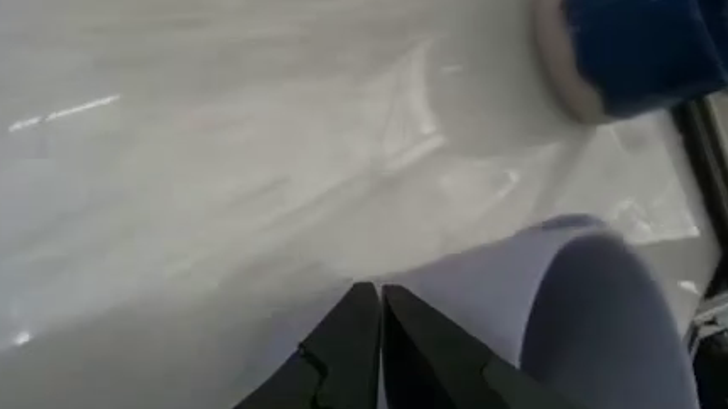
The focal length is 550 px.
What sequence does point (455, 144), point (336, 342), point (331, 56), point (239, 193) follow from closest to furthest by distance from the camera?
point (336, 342), point (239, 193), point (331, 56), point (455, 144)

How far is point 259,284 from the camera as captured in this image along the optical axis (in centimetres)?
18.7

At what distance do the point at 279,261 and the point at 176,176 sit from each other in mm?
47

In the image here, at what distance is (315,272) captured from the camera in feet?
0.67

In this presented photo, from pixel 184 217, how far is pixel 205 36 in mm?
65

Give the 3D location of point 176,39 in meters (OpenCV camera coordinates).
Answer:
(-0.063, -0.056, 0.181)

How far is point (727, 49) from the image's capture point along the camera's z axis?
0.34 m

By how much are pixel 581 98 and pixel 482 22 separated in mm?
80

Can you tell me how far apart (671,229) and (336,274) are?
37.2 centimetres

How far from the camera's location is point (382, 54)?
0.26 metres

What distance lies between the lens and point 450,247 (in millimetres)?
267

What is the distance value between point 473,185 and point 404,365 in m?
0.22

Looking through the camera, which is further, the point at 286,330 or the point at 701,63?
the point at 701,63

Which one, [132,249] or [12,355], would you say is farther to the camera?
[132,249]

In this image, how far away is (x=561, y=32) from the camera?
0.34 metres

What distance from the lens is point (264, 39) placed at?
0.21m

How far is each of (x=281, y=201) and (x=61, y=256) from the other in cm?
7.8

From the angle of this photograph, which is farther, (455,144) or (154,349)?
(455,144)

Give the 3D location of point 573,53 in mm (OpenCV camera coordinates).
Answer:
(125, -90, 335)

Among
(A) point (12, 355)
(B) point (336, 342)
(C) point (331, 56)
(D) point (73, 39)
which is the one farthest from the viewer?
(C) point (331, 56)

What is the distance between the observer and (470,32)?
31.6 centimetres

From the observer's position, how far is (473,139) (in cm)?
29.7

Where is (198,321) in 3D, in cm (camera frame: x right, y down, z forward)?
(-5.2, 3.7, 16.9)
